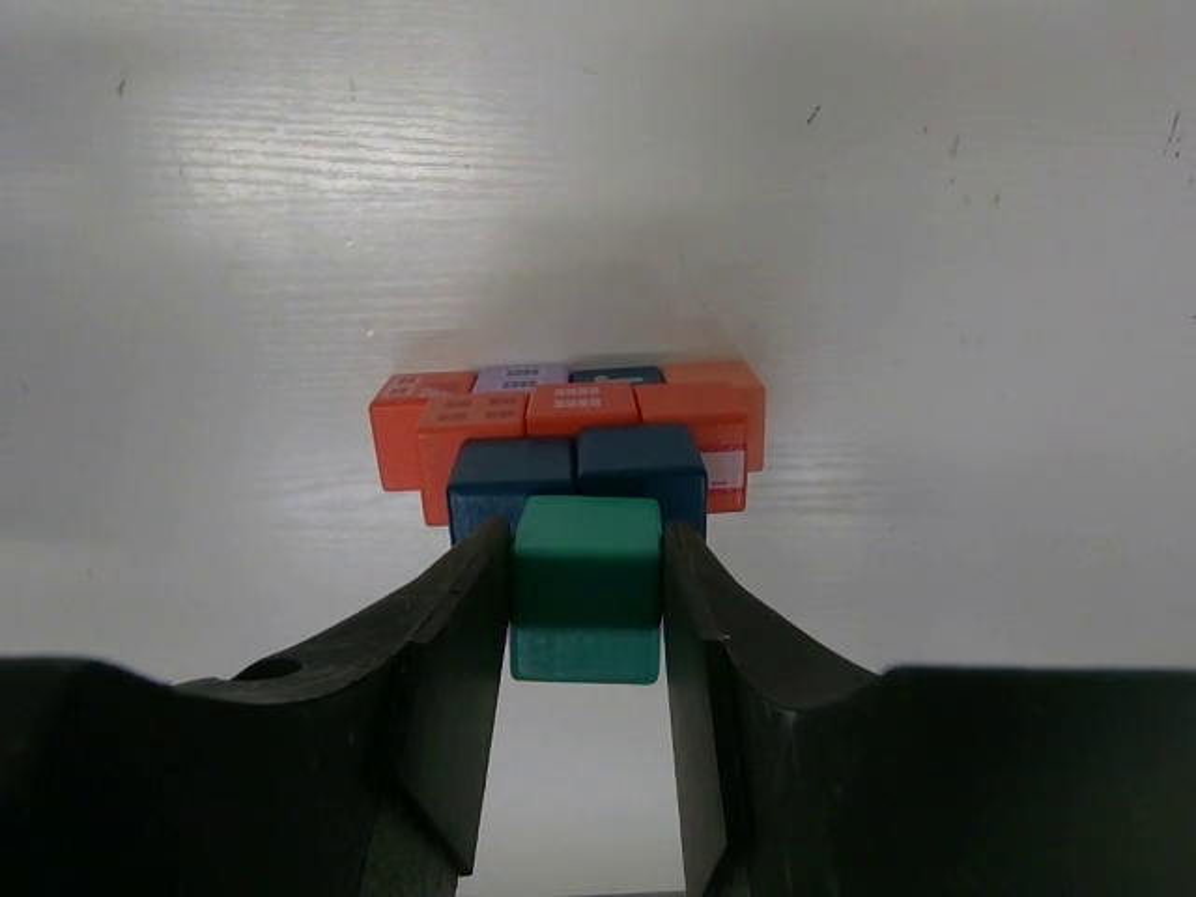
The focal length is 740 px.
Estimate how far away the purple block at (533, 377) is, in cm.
23.8
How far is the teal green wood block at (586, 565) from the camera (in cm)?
15.0
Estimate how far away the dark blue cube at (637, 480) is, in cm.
17.2
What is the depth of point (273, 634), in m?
0.281
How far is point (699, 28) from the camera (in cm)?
21.2
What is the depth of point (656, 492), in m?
0.169
